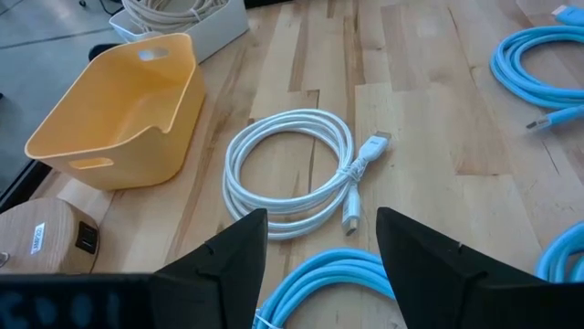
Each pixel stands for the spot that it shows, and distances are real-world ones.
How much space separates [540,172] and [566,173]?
17 millimetres

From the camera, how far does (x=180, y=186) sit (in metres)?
0.33

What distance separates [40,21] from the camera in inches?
126.06

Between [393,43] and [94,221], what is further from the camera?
[393,43]

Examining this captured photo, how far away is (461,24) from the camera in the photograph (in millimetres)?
400

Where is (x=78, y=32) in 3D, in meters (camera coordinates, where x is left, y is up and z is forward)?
(2.127, 1.329, 2.880)

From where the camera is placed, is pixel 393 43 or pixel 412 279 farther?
pixel 393 43

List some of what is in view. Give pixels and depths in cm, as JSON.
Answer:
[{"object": "white coil", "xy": [292, 169], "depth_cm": 30.8}]

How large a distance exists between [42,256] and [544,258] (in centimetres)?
40.0

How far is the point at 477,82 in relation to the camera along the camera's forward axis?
32.7cm

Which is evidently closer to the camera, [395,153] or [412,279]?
[412,279]

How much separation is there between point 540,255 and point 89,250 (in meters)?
0.38

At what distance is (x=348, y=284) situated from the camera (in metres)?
0.23

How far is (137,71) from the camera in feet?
1.38

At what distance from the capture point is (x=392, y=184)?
0.894ft

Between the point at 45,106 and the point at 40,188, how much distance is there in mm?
2312

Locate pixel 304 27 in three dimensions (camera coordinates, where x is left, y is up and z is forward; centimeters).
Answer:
(-1.6, 23.0, 48.6)

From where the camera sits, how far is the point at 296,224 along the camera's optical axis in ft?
0.84
